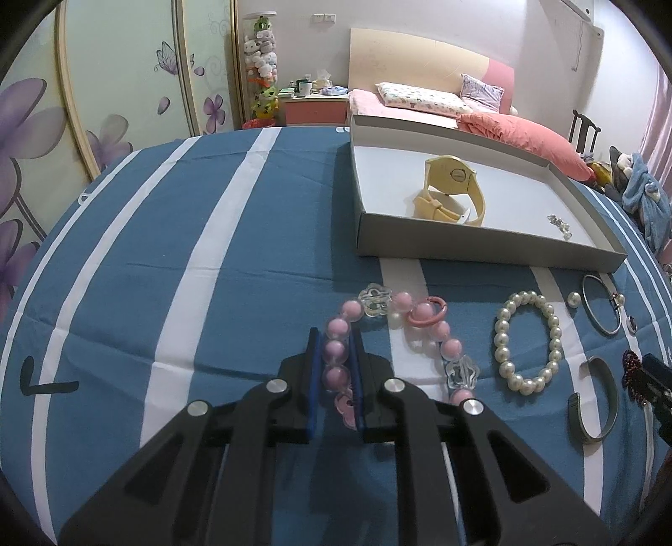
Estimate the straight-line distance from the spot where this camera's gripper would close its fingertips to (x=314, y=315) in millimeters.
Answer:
19

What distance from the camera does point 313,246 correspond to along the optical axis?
173 millimetres

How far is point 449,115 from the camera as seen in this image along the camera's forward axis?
1.402m

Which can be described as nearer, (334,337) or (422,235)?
(334,337)

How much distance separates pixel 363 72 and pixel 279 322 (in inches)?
83.22

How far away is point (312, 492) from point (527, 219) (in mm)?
292

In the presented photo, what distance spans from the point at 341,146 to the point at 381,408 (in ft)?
0.933

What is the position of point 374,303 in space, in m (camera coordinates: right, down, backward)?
(0.021, 0.016, -0.140)

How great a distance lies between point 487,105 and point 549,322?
225.8 centimetres

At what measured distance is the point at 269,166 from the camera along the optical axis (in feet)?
0.805

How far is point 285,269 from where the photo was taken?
159mm

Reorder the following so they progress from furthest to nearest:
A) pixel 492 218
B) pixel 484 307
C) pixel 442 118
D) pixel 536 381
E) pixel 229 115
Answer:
pixel 229 115, pixel 442 118, pixel 492 218, pixel 484 307, pixel 536 381

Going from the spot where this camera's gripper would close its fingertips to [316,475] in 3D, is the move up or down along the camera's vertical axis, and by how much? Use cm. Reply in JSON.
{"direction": "down", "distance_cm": 5.3}

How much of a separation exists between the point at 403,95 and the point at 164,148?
1621 millimetres

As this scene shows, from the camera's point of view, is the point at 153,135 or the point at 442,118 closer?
the point at 153,135

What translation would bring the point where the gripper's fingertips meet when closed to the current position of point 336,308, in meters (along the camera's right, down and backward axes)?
(0.001, -0.016, -0.012)

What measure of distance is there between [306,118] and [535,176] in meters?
1.715

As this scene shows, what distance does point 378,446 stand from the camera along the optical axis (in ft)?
0.316

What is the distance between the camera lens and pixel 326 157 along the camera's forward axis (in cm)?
25.9

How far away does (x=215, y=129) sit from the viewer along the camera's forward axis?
1.368 metres

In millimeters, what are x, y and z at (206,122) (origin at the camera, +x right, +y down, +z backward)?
(-784, -926, -1232)

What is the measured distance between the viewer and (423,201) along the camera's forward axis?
0.182m

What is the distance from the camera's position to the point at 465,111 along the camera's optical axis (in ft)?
4.481

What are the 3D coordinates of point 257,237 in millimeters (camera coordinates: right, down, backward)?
(-55, -26, -177)

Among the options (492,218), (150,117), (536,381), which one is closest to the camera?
(536,381)

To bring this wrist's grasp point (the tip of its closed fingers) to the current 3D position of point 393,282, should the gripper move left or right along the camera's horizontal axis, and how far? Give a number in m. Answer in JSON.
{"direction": "right", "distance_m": 0.036}

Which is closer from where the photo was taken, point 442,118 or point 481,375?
point 481,375
